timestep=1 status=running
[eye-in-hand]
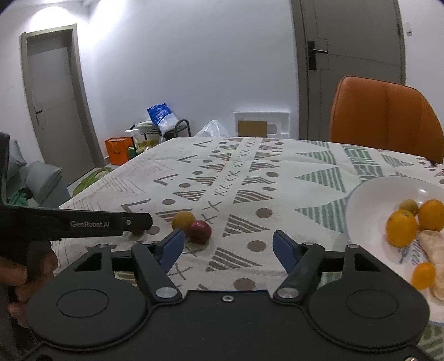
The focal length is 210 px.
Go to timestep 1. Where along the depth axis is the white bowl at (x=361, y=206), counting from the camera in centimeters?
18.7

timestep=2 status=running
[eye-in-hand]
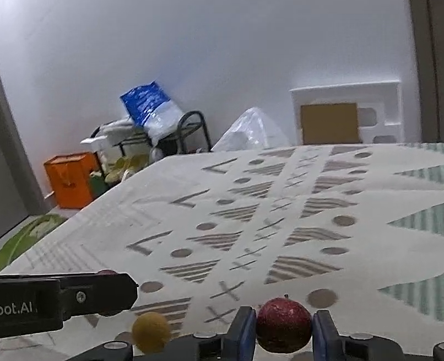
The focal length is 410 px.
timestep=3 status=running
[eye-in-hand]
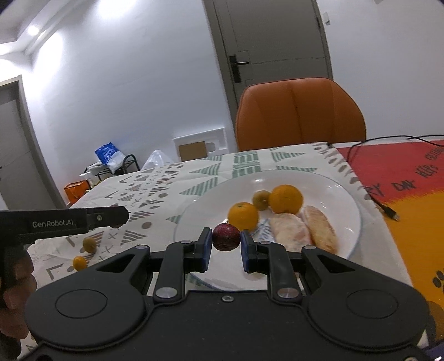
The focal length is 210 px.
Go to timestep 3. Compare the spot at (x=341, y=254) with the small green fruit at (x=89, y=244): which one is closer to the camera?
spot at (x=341, y=254)

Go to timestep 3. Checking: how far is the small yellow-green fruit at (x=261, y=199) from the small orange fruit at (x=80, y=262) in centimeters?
28.6

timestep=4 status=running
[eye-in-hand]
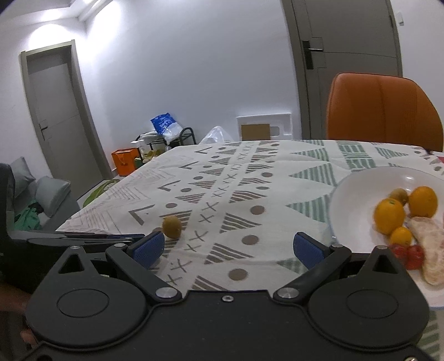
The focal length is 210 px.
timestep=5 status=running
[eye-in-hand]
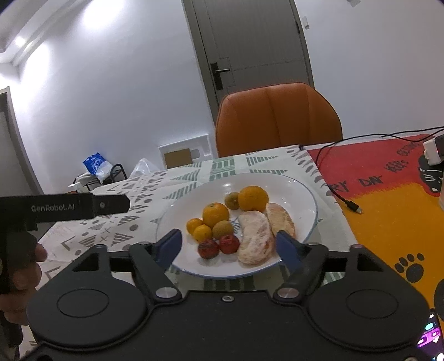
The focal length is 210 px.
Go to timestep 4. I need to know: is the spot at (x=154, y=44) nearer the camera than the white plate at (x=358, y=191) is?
No.

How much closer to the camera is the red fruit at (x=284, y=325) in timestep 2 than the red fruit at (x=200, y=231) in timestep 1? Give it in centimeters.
8.9

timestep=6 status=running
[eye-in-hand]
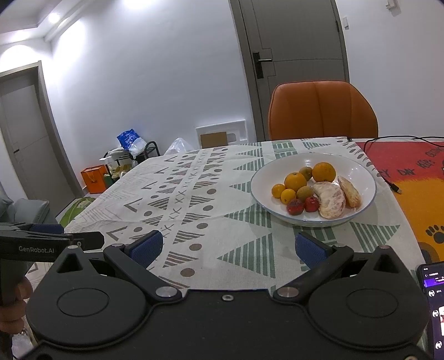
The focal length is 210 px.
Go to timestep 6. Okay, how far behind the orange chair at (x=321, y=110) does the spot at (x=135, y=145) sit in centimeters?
110.2

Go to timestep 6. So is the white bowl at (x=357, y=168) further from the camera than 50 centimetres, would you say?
No.

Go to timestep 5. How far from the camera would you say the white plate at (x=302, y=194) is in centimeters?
26.2

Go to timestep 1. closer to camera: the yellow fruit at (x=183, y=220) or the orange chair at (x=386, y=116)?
yellow fruit

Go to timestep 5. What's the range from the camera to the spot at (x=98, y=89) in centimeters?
156.2

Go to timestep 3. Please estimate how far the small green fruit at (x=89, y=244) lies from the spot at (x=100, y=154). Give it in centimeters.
177.1

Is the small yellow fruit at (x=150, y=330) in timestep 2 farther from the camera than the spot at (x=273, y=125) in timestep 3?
No.

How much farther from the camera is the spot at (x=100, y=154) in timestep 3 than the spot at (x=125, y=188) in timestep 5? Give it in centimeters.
116.3

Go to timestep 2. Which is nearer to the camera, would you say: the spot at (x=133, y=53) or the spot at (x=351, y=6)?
spot at (x=351, y=6)

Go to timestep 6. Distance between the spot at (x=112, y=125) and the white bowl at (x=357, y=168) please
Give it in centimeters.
236.2

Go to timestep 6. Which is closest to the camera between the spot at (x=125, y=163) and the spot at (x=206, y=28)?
spot at (x=206, y=28)

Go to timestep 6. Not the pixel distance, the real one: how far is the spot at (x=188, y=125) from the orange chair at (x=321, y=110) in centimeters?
136.7

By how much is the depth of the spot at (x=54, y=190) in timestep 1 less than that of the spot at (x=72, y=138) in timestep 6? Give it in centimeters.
108.5

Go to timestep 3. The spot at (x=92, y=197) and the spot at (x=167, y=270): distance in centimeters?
55.1

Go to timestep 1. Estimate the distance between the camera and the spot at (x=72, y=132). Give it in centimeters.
201.6

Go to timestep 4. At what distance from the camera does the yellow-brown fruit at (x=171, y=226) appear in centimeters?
23.9

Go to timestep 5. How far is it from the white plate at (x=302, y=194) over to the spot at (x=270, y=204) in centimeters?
4.7

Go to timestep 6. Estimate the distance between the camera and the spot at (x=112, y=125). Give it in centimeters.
200.9

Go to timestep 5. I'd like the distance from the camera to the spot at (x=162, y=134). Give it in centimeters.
175.3

